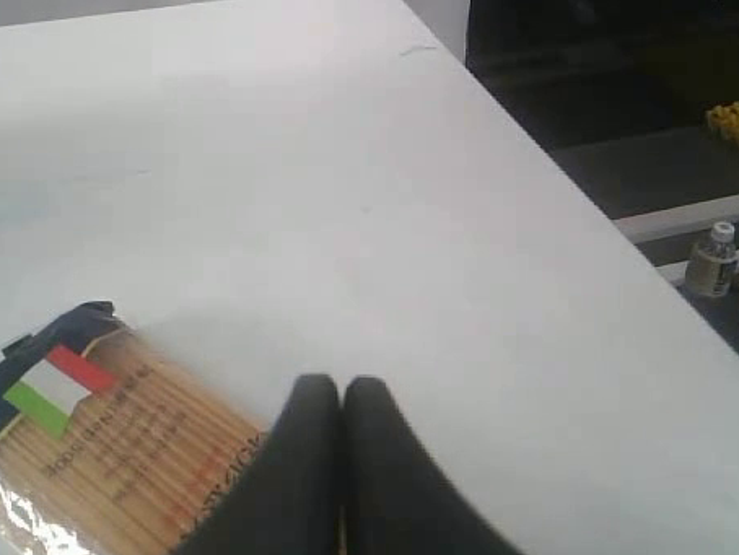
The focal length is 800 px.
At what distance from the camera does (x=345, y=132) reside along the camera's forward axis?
516 millimetres

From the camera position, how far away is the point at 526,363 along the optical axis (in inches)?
14.54

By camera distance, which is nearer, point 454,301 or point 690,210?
point 454,301

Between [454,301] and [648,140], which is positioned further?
[648,140]

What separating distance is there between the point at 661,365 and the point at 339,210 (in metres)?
0.185

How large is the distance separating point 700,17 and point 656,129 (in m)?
0.543

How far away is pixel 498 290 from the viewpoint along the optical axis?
1.330ft

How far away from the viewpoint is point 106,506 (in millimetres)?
284

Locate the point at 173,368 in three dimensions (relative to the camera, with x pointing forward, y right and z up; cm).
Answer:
(32.7, -8.0, -3.7)

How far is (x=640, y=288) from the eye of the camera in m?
0.408

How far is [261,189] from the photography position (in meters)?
0.469

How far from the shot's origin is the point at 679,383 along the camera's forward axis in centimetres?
36.3

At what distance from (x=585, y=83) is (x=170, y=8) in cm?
113.3

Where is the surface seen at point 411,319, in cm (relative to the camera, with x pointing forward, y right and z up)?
(38.9, 2.0, -2.0)

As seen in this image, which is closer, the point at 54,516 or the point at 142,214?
the point at 54,516

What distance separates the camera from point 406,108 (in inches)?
21.26

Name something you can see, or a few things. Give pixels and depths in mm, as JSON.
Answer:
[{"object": "pasta packet", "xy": [82, 437], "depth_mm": 303}]

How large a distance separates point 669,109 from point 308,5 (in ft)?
3.534
